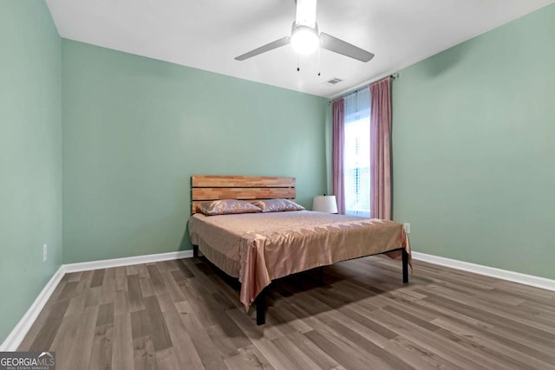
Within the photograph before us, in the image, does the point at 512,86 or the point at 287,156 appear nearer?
the point at 512,86

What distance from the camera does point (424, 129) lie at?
342 cm

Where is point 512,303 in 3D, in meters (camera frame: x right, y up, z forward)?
(1.95, -0.99, 2.10)

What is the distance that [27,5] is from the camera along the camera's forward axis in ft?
6.19

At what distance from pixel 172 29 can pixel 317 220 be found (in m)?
2.62

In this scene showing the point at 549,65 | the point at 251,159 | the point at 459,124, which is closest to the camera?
the point at 549,65

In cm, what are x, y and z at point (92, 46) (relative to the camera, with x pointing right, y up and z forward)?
(-223, 167, 305)

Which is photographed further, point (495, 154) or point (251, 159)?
point (251, 159)

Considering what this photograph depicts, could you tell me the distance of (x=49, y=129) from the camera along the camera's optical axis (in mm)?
2455

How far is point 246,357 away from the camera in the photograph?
1449 mm

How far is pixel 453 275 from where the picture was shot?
280 cm

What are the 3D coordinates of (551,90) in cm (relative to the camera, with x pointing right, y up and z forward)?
(262, 90, 241)

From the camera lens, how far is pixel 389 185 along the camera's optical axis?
12.3ft

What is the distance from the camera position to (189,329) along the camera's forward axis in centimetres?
174

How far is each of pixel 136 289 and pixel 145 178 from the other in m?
1.47

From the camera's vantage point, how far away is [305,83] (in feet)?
14.2

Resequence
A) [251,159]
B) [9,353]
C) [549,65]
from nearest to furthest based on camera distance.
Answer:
[9,353]
[549,65]
[251,159]

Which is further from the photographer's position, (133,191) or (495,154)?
(133,191)

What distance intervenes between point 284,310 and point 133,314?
3.86ft

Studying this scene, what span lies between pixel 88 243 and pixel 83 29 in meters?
2.41

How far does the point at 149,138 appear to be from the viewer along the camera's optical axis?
336cm

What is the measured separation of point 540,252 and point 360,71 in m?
3.03

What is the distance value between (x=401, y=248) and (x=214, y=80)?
3.38 meters
